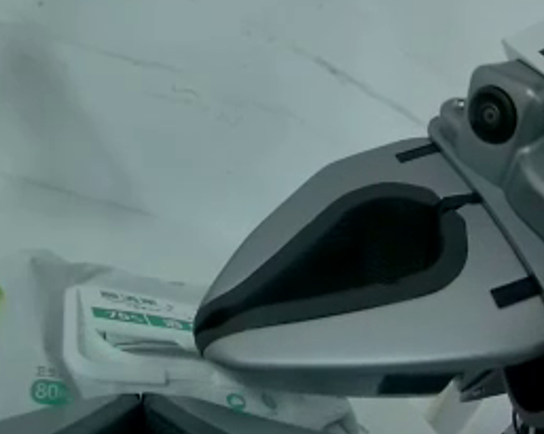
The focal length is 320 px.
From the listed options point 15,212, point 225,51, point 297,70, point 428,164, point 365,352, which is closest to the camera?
point 365,352

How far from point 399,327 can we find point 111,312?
11.4 cm

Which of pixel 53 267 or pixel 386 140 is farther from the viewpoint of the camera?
pixel 386 140

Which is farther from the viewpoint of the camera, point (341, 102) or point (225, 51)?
point (341, 102)

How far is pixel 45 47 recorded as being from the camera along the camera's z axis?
34.5cm

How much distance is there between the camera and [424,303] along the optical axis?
3.81 inches

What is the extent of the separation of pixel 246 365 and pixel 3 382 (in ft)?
0.255

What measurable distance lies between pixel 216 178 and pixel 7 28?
1.295ft

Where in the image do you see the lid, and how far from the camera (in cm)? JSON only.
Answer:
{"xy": [132, 324], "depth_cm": 12.7}

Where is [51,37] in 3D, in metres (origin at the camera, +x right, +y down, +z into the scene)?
(-0.282, -0.267, 0.346)

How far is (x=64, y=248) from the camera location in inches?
9.94

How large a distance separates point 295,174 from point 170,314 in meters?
0.455

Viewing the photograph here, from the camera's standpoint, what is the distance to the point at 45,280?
120 mm

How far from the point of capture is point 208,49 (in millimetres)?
455

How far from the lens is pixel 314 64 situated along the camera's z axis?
0.537 metres

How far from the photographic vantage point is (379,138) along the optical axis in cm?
63.7

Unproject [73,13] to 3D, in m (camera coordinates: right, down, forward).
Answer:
(-0.250, -0.298, 0.351)

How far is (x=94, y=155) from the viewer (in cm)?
41.8
